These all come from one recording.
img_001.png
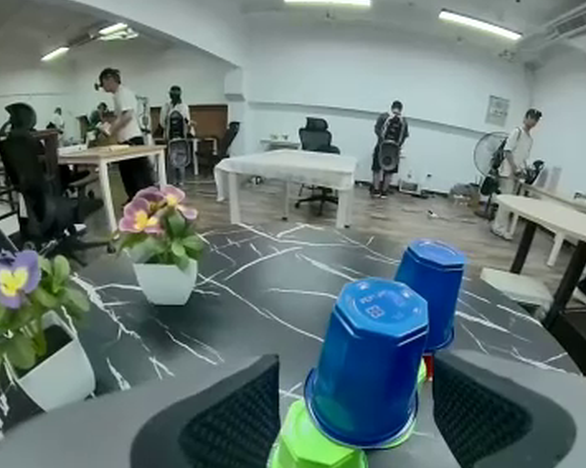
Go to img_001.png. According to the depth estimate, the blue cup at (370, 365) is 10 cm from the camera.
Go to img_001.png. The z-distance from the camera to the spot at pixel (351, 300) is 11 cm.
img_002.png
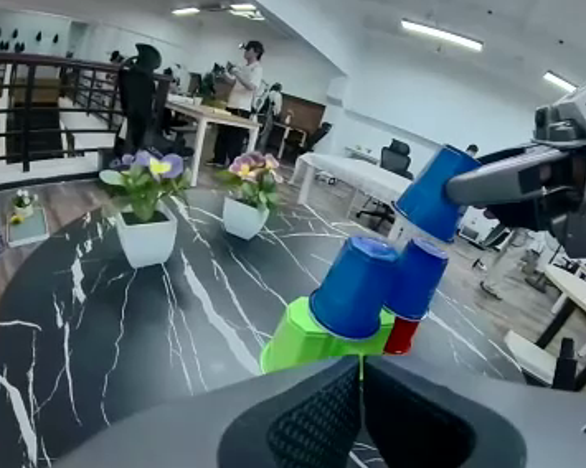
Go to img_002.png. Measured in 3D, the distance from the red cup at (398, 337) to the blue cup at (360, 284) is 15 cm.
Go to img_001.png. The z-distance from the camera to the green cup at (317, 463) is 11 cm.
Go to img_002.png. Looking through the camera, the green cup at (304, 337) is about 21 cm away.
